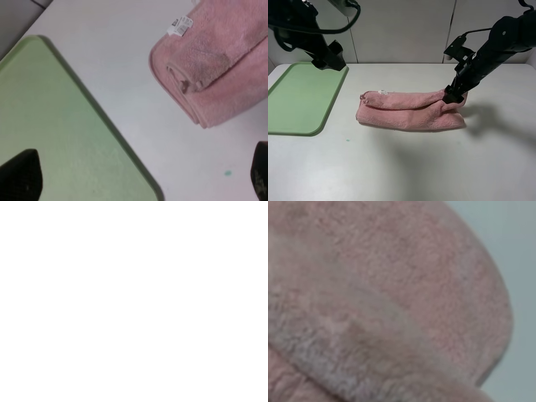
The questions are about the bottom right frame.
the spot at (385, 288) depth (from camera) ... 20 centimetres.
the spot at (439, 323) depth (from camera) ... 21 centimetres.
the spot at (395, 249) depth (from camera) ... 21 centimetres.
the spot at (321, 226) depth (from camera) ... 19 centimetres.
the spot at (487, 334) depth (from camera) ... 22 centimetres.
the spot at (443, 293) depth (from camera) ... 21 centimetres.
